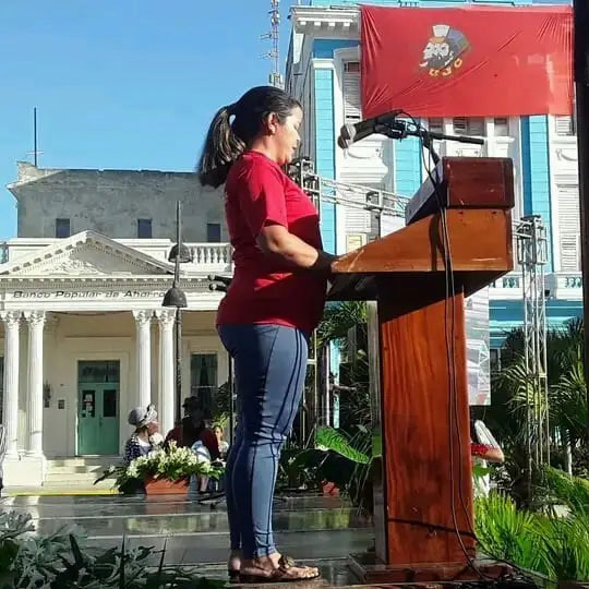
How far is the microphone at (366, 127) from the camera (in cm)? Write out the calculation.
Edge pixels: (337, 141), (400, 129)
Physical size across the line of sight ≈ 34.0 cm
Size in pixels = √((400 − 337)² + (141 − 129)²) = 64 px
Focal length ≈ 990 px
Depth = focal length × physical size / size in pixels = 990 × 34.0 / 64 = 525.9 cm
